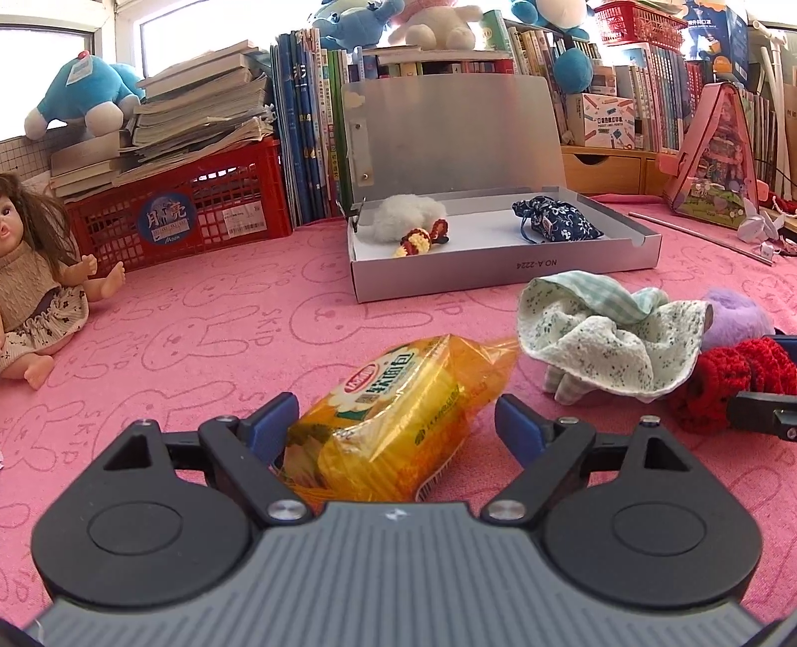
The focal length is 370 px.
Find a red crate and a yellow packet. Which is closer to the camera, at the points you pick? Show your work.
Red crate: at (167, 216), depth ≈ 46.3 cm
Yellow packet: at (380, 439), depth ≈ 11.2 cm
Compare the depths: 11.2 < 46.3
Answer: yellow packet
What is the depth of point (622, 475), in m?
0.065
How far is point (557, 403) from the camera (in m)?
0.179
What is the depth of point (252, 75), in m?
0.410
